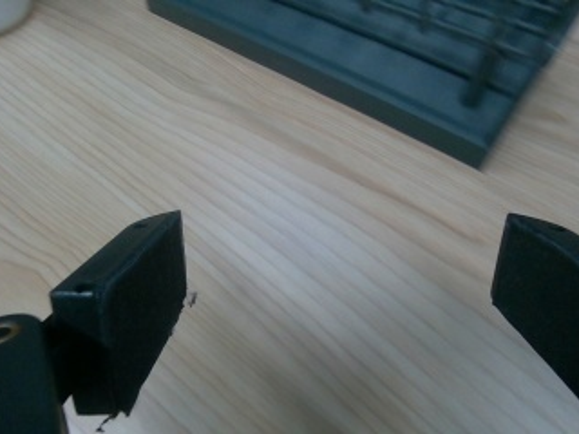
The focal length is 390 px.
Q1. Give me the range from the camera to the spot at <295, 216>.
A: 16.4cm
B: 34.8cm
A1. A

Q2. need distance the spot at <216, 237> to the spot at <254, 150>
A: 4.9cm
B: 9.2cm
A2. A

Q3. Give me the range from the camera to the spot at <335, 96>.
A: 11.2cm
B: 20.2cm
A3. B

